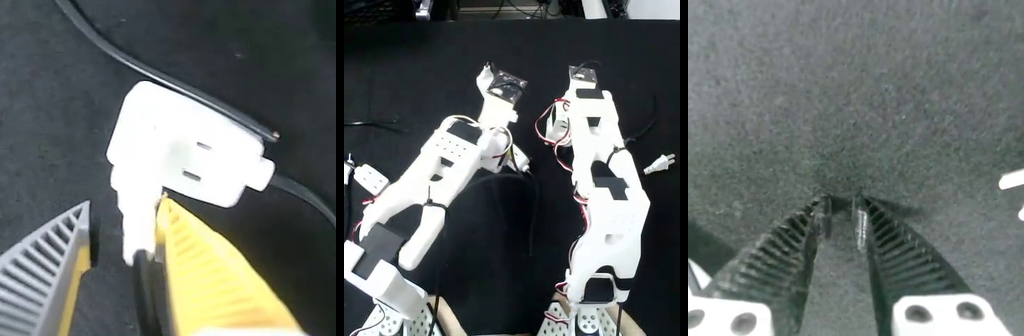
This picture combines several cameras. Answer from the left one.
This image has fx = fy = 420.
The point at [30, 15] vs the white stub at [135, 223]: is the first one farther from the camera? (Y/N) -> Y
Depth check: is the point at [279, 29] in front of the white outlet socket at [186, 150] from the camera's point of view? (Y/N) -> N
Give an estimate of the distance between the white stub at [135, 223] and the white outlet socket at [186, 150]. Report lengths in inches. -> About 1.3 in
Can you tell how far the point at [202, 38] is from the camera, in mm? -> About 161 mm
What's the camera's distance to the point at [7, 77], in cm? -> About 15.4 cm
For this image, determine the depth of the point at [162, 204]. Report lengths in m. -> About 0.130 m
